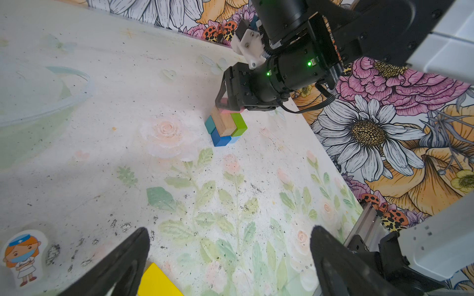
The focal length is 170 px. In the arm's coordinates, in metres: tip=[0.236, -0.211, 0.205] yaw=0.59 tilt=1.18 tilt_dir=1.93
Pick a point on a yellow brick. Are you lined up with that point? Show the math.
Yellow brick: at (156, 282)
Where the gripper would land if lowered vertically: (159, 263)
Offset right in the image ≈ -0.002 m
Offset up in the image ≈ -0.019 m
Image right, in the arm's axes = (cos(yaw), sin(yaw)) = (cos(0.59), sin(0.59)) = (0.831, 0.556)
Image up, in the arm's axes = (-sin(yaw), cos(yaw)) = (-0.556, 0.831)
Move = offset right × image right + offset up × image up = -0.002 × (0.831, 0.556) + (-0.019) × (-0.556, 0.831) = (0.009, -0.017) m
Goal = tip + move = (0.236, -0.211) + (0.009, -0.017) = (0.245, -0.228) m
Distance to move = √(0.009² + (-0.017)²) = 0.019 m
Lined up (within 0.02 m)? 0.019 < 0.02, so yes
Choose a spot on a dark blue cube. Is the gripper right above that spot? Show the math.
Dark blue cube: at (221, 139)
Where the gripper would land if lowered vertically: (159, 263)
Offset right in the image ≈ 0.070 m
Offset up in the image ≈ 0.205 m
Image right, in the arm's axes = (cos(yaw), sin(yaw)) = (cos(0.59), sin(0.59)) = (0.831, 0.556)
Image up, in the arm's axes = (-sin(yaw), cos(yaw)) = (-0.556, 0.831)
Move = offset right × image right + offset up × image up = 0.070 × (0.831, 0.556) + 0.205 × (-0.556, 0.831) = (-0.056, 0.209) m
Goal = tip + move = (0.236, -0.211) + (-0.056, 0.209) = (0.180, -0.002) m
Distance to move = √((-0.056)² + 0.209²) = 0.216 m
Lined up (within 0.02 m)? 0.216 ≥ 0.02, so no
